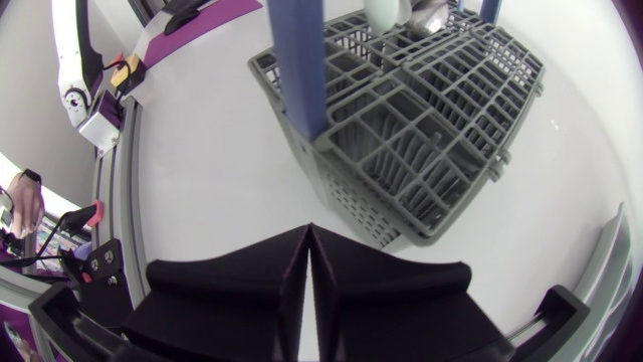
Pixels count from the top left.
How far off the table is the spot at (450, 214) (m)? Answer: 0.12
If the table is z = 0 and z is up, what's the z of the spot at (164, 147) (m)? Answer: 0.00
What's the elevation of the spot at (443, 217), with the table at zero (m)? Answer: 0.12
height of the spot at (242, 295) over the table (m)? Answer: 0.16
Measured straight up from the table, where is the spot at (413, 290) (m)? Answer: 0.15
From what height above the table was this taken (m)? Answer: 0.20
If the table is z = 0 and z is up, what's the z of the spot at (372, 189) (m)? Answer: 0.12
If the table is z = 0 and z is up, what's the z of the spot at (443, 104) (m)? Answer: 0.12
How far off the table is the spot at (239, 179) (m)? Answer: 0.00
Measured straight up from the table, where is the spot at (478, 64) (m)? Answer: 0.12
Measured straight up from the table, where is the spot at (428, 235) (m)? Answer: 0.12
